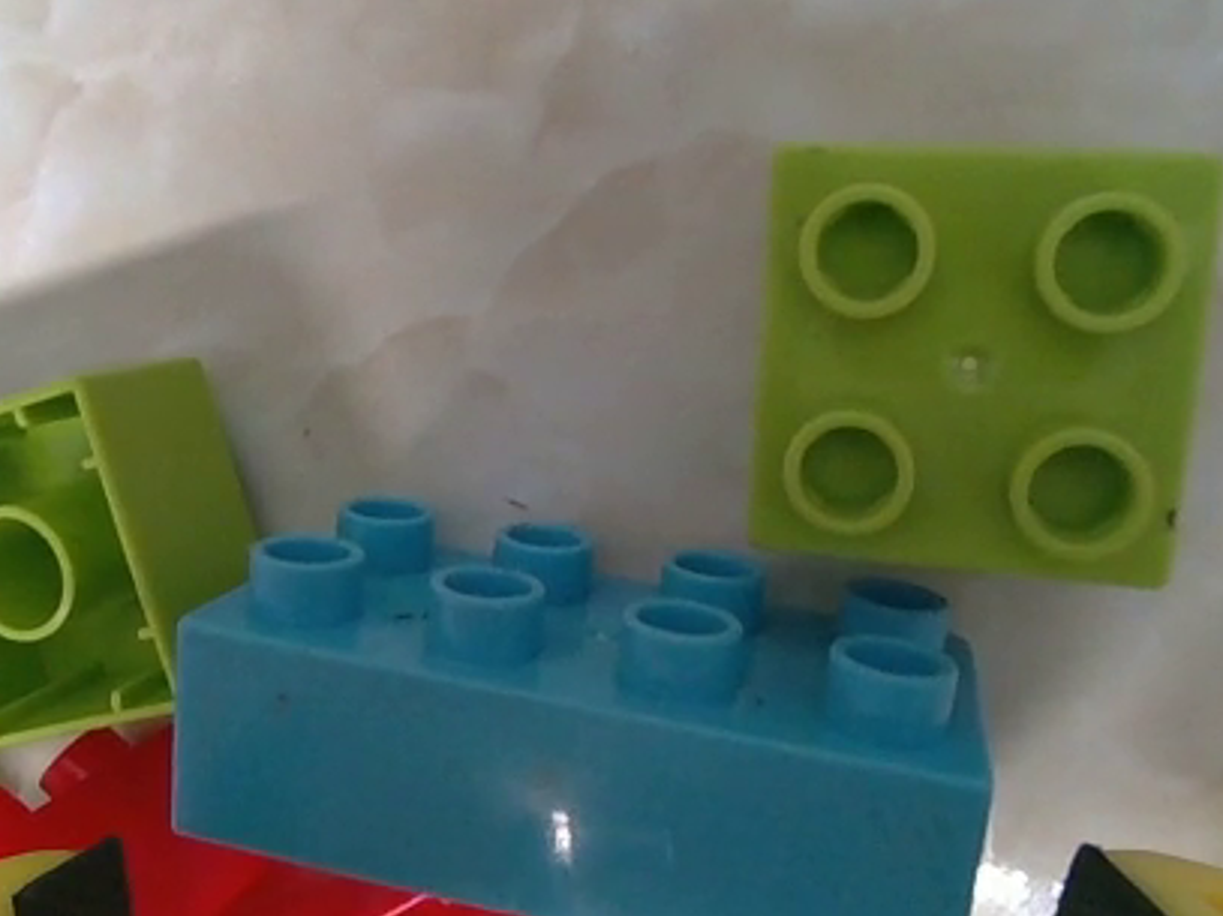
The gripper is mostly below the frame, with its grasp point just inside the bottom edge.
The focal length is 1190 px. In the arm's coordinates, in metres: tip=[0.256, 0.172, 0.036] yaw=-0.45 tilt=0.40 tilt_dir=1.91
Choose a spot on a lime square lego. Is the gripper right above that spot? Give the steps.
Lime square lego: pixel (984, 334)
Where the gripper would land: (588, 912)
Gap right in the picture ≈ 0.028 m
Gap up in the picture ≈ 0.046 m
Picture right, in the arm's axes = (cos(yaw), sin(yaw)) = (cos(-0.45), sin(-0.45)) = (0.900, -0.435)
Picture up, in the arm's axes = (-sin(yaw), cos(yaw)) = (0.435, 0.900)
Move = gap right × picture right + gap up × picture up = 0.028 × (0.900, -0.435) + 0.046 × (0.435, 0.900) = (0.045, 0.029) m
Target = tip + move = (0.256, 0.172) + (0.045, 0.029) = (0.301, 0.201) m
Length of the move = √(0.045² + 0.029²) = 0.054 m
Lined up (within 0.02 m)? 0.054 ≥ 0.02, so no
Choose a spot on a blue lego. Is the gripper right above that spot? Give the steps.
Blue lego: pixel (695, 770)
Where the gripper would land: (588, 912)
Gap right in the picture ≈ 0.010 m
Gap up in the picture ≈ 0.015 m
Picture right, in the arm's axes = (cos(yaw), sin(yaw)) = (cos(-0.45), sin(-0.45)) = (0.900, -0.435)
Picture up, in the arm's axes = (-sin(yaw), cos(yaw)) = (0.435, 0.900)
Move = gap right × picture right + gap up × picture up = 0.010 × (0.900, -0.435) + 0.015 × (0.435, 0.900) = (0.016, 0.009) m
Target = tip + move = (0.256, 0.172) + (0.016, 0.009) = (0.272, 0.181) m
Length of the move = √(0.016² + 0.009²) = 0.018 m
Lined up (within 0.02 m)? 0.018 < 0.02, so yes
